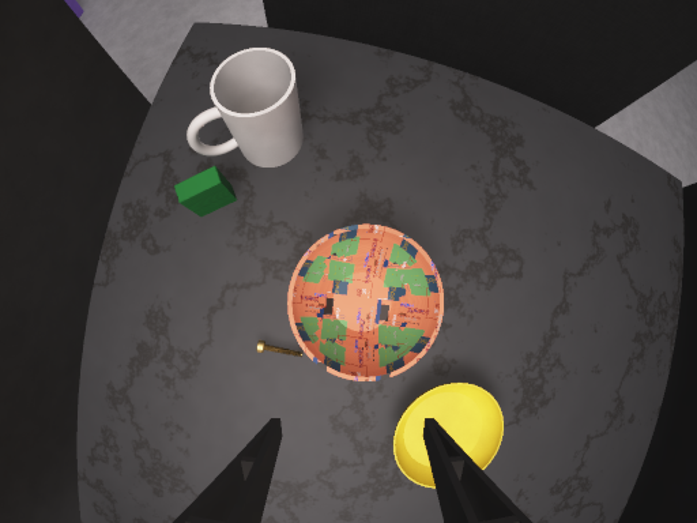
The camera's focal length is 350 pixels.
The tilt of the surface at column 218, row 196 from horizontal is 90°.
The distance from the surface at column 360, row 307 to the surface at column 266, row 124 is 7 inches.
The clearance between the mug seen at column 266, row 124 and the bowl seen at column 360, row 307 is 4 inches.
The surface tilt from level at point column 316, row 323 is 50°.
